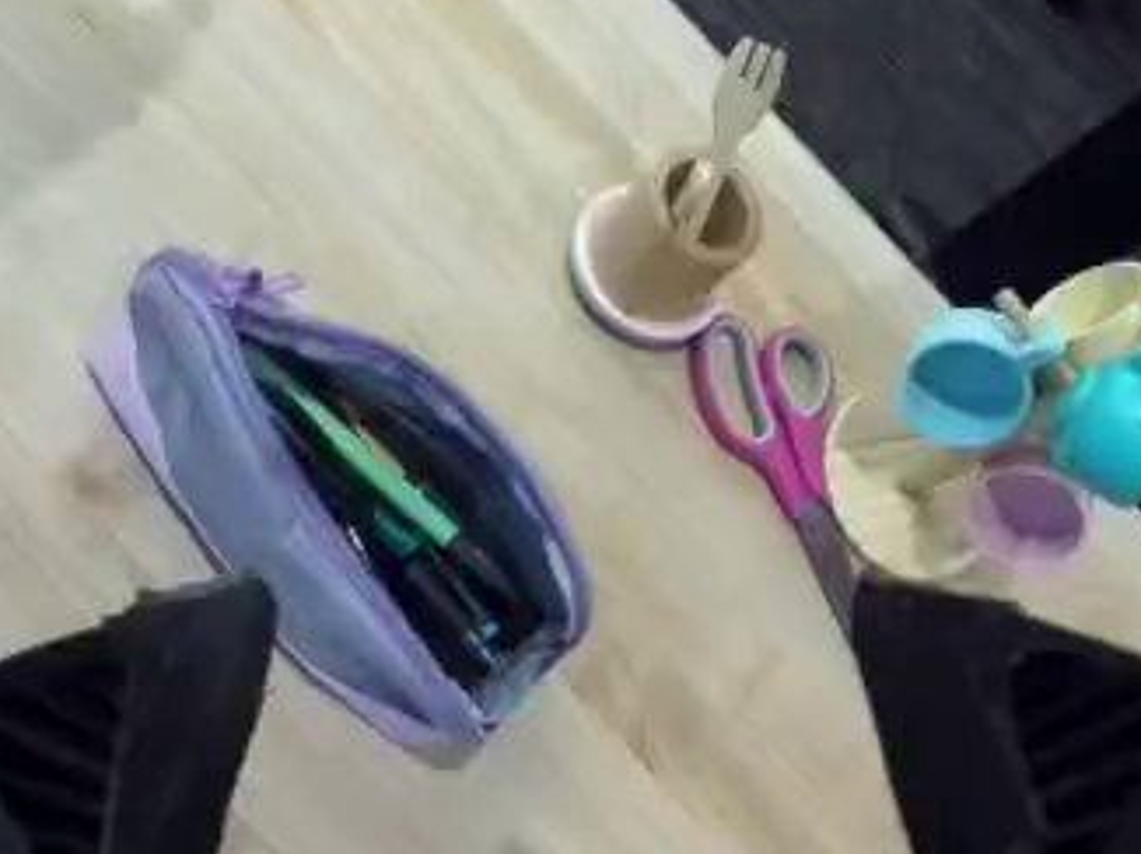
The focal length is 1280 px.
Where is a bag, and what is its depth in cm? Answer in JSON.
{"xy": [173, 376], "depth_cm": 44.8}
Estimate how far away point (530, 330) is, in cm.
58.9
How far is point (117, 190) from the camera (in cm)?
53.3
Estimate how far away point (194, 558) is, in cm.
50.2
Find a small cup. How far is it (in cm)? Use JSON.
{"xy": [967, 379], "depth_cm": 55.2}
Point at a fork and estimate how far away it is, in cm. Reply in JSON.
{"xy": [747, 82], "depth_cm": 54.3}
